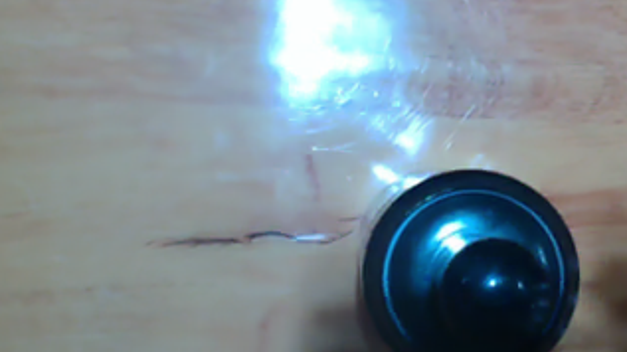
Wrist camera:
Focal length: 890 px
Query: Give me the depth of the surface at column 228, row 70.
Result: ~373 millimeters.
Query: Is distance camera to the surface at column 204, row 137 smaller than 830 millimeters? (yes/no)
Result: Yes.
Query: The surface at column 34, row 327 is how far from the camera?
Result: ~377 millimeters.
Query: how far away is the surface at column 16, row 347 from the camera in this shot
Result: ~378 millimeters.
